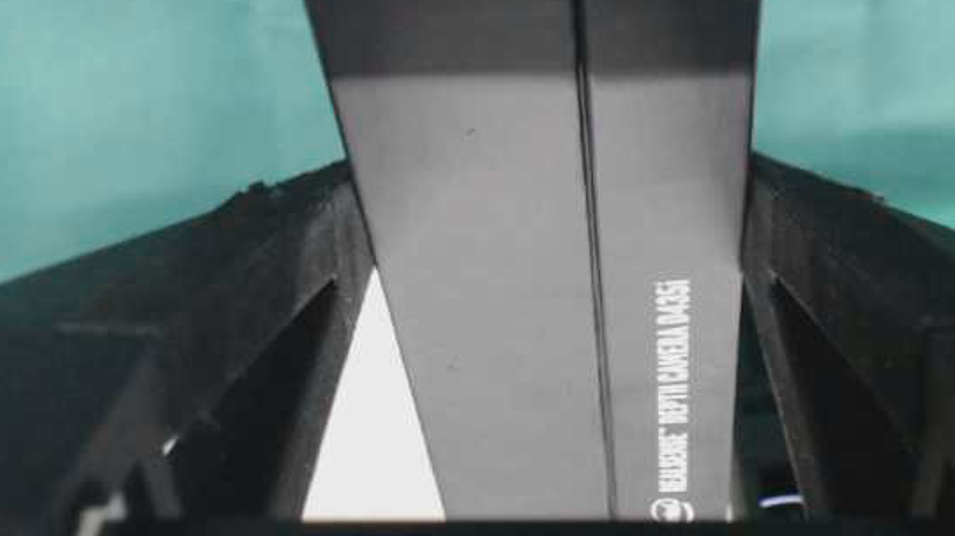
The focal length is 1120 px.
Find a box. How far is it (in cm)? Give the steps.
Pixel: (542, 161)
Opposite edges: (338, 119), (749, 119)
Size in pixels = 749 - 338 = 411 px
Physical size ≈ 4.9 cm
Distance = focal length * physical size / size in pixels = 1120 * 4.9 / 411 = 13.4 cm
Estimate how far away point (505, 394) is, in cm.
16.8
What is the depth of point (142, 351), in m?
0.09
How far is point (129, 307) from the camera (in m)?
0.10
